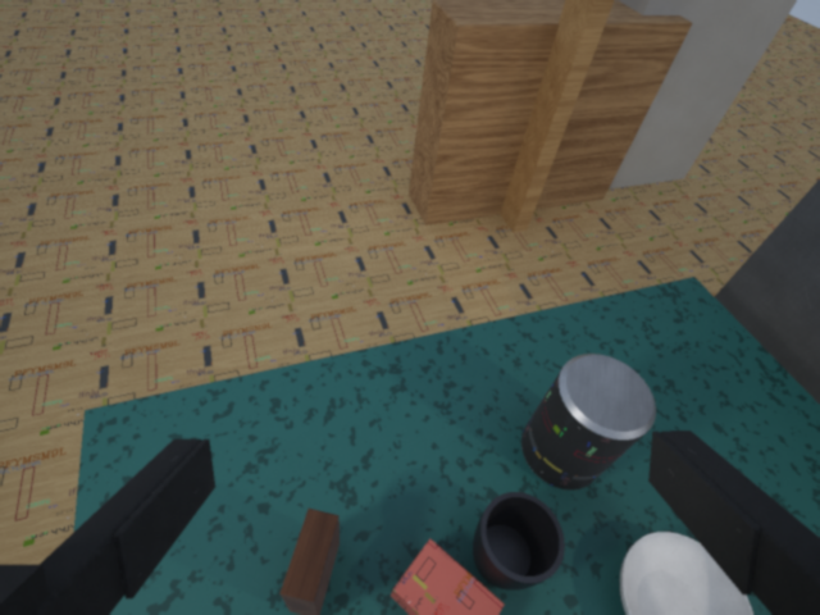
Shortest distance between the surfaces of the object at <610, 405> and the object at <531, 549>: 4.3 centimeters
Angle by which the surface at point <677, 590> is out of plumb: 90 degrees
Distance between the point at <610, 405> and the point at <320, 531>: 22.2 centimeters
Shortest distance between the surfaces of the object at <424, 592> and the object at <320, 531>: 4.7 centimeters
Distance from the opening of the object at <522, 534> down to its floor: 5.2 centimeters
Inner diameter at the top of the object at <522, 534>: 5.2 centimeters
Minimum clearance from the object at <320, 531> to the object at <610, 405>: 17.5 centimeters
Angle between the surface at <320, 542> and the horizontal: 0 degrees
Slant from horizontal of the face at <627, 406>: 0 degrees
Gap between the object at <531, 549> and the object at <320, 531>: 10.0 centimeters
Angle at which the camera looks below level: 49 degrees
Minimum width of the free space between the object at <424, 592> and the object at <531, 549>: 0.7 centimeters
